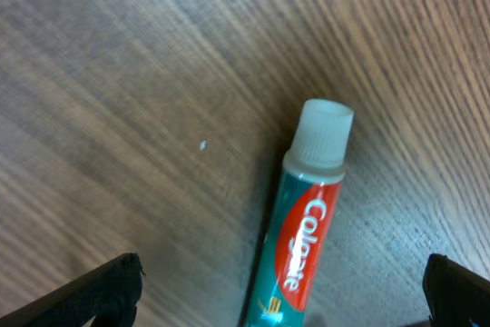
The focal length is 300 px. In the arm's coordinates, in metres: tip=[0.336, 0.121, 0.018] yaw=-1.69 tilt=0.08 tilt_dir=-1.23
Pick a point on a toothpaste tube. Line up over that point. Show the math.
Toothpaste tube: pixel (304, 228)
Spot straight below the gripper: (279, 241)
Offset right in the image ≈ 0.009 m
Offset up in the image ≈ 0.007 m
Image right, in the arm's axes = (cos(yaw), sin(yaw)) = (cos(-1.69), sin(-1.69)) = (-0.119, -0.993)
Image up, in the arm's axes = (-sin(yaw), cos(yaw)) = (0.993, -0.119)
Move = offset right × image right + offset up × image up = 0.009 × (-0.119, -0.993) + 0.007 × (0.993, -0.119) = (0.006, -0.010) m
Goal = tip + move = (0.336, 0.121) + (0.006, -0.010) = (0.342, 0.111) m
Length of the move = √(0.006² + (-0.010)²) = 0.012 m
Lined up before moving (within 0.02 m)? 0.012 < 0.02, so yes
